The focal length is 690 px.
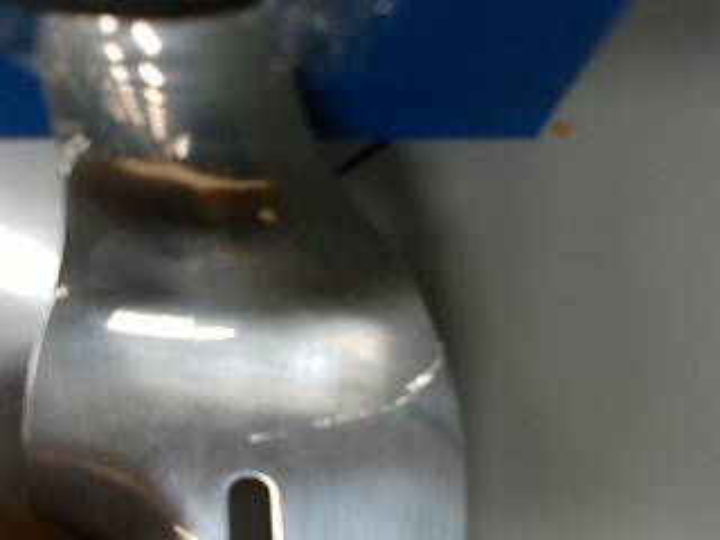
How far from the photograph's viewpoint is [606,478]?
11.2 cm

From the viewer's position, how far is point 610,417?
11.1 centimetres

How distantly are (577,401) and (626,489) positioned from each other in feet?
0.06

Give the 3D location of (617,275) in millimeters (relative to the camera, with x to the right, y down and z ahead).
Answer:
(38, 1, 106)

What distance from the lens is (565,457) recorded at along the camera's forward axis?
0.11 metres

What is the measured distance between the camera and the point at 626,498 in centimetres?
11.4

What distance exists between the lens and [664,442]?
112mm

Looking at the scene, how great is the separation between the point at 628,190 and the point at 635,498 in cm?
5.1

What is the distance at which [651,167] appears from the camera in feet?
0.34

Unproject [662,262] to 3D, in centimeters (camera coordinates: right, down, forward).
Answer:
(4.5, -0.1, 10.7)

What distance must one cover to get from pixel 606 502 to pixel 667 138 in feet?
0.19

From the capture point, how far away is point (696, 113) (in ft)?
0.34

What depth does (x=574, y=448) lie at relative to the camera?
0.363 ft

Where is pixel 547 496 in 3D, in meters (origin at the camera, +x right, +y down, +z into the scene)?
(0.028, 0.037, 0.111)

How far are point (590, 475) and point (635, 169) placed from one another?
4.9 cm

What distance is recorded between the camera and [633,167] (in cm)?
10.3
